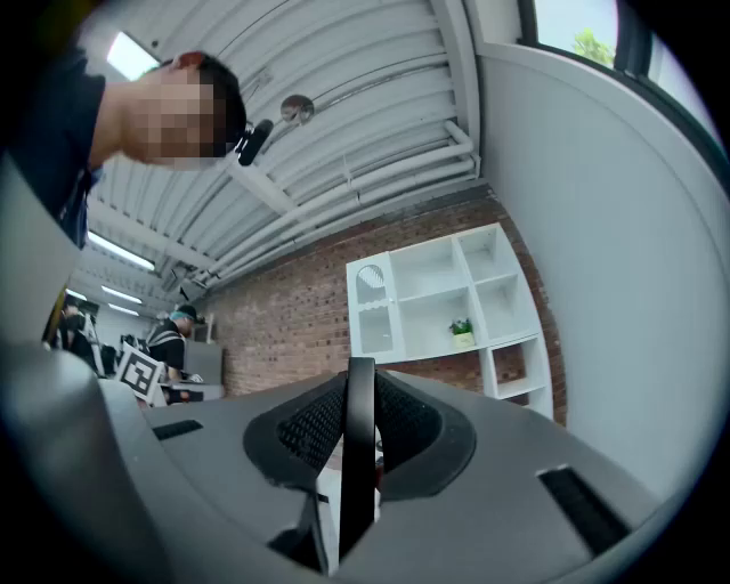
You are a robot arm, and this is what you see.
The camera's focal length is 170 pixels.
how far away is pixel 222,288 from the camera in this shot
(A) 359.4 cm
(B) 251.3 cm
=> (B)
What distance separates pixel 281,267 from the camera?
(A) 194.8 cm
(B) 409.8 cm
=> (A)
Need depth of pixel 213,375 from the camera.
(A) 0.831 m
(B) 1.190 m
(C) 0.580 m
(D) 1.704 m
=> (D)
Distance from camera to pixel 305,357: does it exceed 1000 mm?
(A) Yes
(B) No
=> (A)
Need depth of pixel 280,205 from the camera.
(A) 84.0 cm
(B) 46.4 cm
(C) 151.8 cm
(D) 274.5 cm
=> (C)
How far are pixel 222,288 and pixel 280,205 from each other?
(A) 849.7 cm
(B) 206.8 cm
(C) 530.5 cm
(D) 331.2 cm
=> (B)
